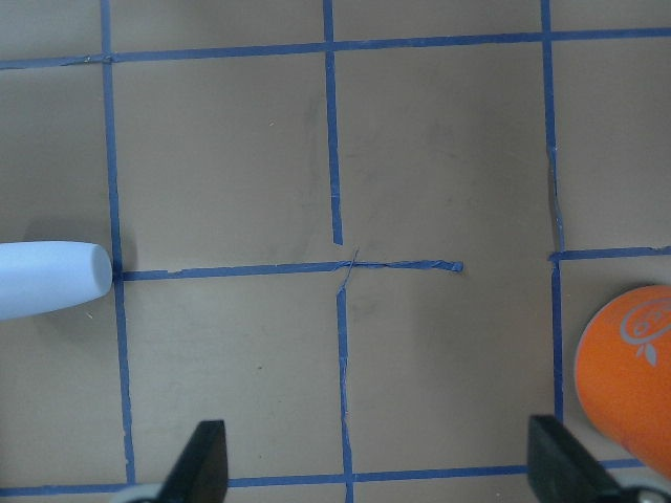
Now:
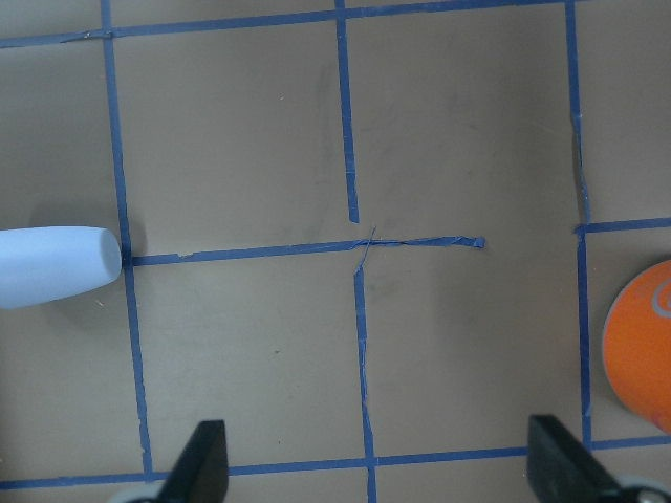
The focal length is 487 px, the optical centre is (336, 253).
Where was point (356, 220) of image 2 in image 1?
[340, 242]
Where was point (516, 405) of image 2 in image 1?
[491, 425]
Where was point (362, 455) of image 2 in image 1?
[341, 471]
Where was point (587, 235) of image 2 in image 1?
[561, 262]
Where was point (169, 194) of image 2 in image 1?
[161, 212]
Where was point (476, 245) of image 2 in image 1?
[455, 269]
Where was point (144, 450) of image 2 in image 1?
[128, 460]
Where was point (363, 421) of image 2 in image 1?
[342, 438]
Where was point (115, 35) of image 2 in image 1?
[115, 60]
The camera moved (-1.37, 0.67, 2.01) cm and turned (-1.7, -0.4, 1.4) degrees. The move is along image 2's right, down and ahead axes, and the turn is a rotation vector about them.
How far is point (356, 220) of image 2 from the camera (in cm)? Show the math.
Match in image 1: (340, 242)
Lens distortion: small
Without the rotation = (340, 242) rotated by (1.7, 0.4, -1.4) degrees = (343, 227)
Parallax in x = 343 - 356 = -13 px
Pixels from centre = 343 - 336 = 7 px
Depth = (focal length · move right - pixels from centre · move ahead) / parallax = (487 · (-1.37) - 7 · 2.01) / (-13) = (-667.19 - 14.07) / (-13) = -681.26 / (-13) = 52.4 cm
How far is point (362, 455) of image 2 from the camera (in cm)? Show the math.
Match in image 1: (341, 471)
Lens distortion: small
Without the rotation = (341, 471) rotated by (1.7, 0.4, -1.4) degrees = (349, 454)
Parallax in x = 349 - 362 = -13 px
Pixels from centre = 349 - 336 = 13 px
Depth = (focal length · move right - pixels from centre · move ahead) / parallax = (487 · (-1.37) - 13 · 2.01) / (-13) = (-667.19 - 26.13) / (-13) = -693.32 / (-13) = 53.3 cm
